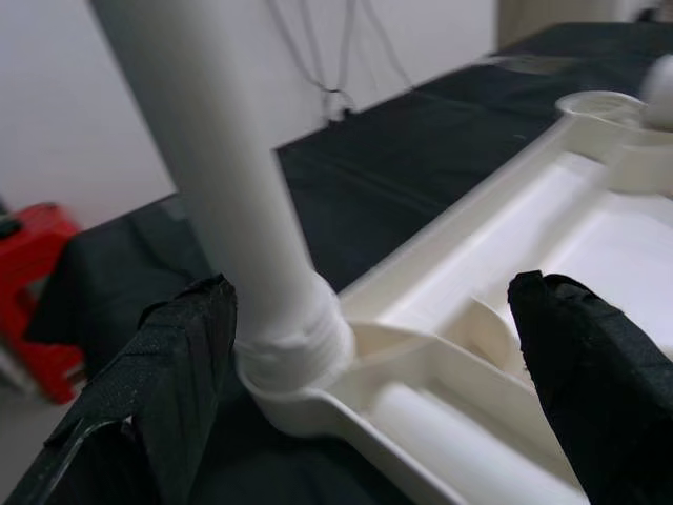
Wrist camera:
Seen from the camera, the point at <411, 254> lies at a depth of 11 in.
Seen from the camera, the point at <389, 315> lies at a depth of 10 in.
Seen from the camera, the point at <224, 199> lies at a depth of 6 in.
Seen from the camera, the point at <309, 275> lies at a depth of 8 in.
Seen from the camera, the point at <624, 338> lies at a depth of 3 in.
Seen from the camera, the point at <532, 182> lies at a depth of 14 in.
